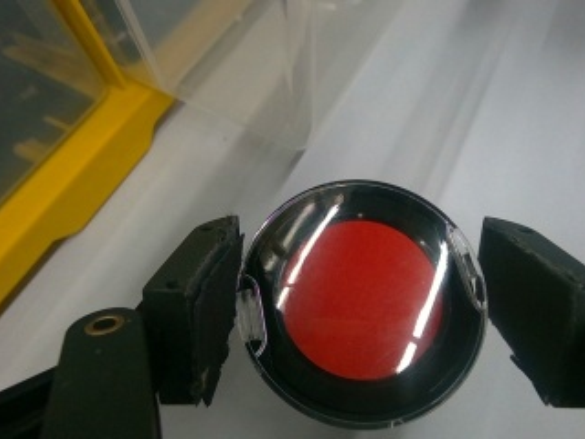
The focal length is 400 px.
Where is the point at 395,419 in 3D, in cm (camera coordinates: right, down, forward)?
(2.0, 3.8, 7.3)

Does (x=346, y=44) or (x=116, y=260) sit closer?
(x=116, y=260)

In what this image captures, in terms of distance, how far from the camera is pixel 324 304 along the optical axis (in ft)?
0.27

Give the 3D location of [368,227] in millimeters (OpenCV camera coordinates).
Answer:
(17, 2, 89)

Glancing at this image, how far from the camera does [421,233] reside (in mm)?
88

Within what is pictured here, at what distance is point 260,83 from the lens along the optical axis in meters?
0.14

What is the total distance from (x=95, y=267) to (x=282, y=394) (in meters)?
0.12

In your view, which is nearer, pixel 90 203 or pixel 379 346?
pixel 379 346

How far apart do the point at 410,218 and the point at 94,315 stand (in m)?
0.07

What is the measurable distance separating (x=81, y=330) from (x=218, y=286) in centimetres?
2.4

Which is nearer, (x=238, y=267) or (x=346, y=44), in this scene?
(x=238, y=267)

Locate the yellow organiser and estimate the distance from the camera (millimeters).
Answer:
[37,211], 154 millimeters

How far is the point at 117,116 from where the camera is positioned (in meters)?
0.17

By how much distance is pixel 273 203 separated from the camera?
0.578 ft

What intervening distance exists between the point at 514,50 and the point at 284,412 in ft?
0.71

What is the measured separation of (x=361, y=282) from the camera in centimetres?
8.5

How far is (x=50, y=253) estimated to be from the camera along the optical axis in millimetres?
172

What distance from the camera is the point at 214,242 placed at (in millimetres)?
83
